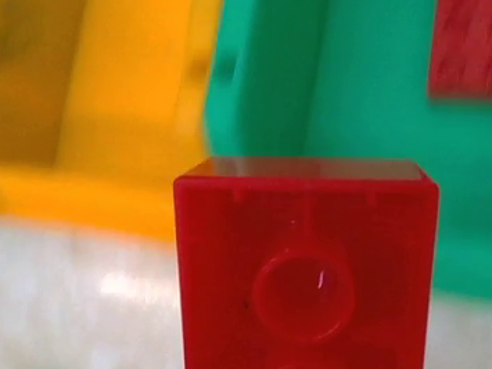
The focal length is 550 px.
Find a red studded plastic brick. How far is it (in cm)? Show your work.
Location: (305, 257)
Endpoints: (186, 361), (422, 361)
Apparent size = 422 - 186 = 236 px
True size ≈ 3.1 cm
Depth = focal length · true size / apparent size = 550 · 3.1 / 236 = 7.2 cm
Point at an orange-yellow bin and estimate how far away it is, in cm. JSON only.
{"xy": [60, 18], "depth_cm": 24.6}
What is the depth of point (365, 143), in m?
0.221
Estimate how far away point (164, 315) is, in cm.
24.3
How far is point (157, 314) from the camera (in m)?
0.244
